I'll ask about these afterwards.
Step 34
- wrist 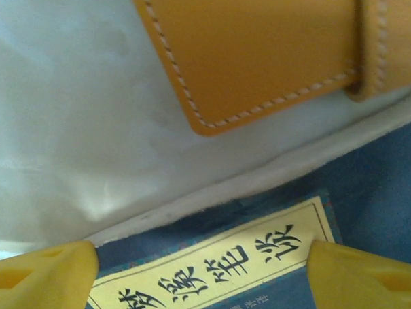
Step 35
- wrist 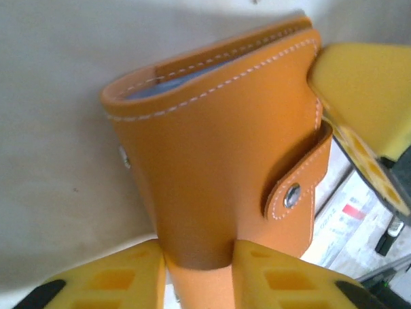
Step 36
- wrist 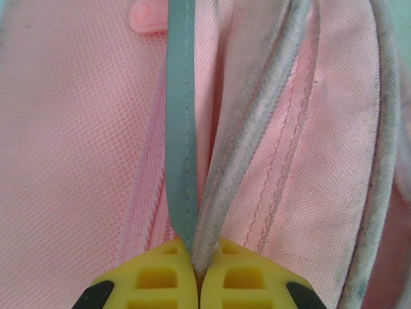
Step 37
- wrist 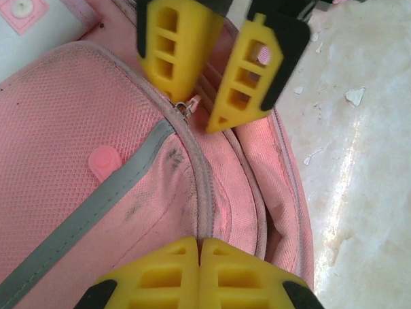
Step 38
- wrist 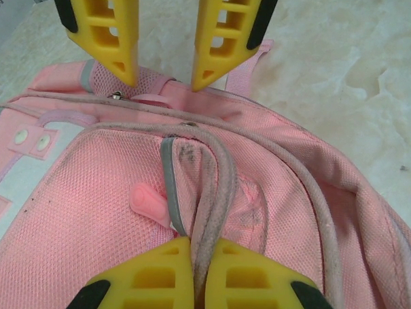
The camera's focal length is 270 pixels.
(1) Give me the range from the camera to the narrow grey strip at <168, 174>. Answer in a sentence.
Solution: It's about 10.7 centimetres away.
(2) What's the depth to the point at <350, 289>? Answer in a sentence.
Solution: It's 10.8 centimetres away.
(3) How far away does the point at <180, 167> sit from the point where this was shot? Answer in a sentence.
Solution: I'd say 10.7 centimetres.
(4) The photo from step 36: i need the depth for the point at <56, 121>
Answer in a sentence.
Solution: It's about 12.7 centimetres away.
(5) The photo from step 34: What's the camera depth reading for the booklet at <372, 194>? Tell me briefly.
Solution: Approximately 9.0 centimetres.
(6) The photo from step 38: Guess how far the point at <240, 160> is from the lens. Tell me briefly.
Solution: About 12.9 centimetres from the camera.
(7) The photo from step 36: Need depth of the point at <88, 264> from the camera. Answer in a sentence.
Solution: The depth is 11.8 centimetres.
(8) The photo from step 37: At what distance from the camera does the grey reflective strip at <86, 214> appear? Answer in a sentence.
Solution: The grey reflective strip at <86, 214> sits about 10.1 centimetres away.
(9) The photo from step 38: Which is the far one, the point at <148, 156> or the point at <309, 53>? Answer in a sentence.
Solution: It would be the point at <309, 53>.
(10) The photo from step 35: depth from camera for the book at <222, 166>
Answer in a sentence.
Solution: It's roughly 7.6 centimetres from the lens.
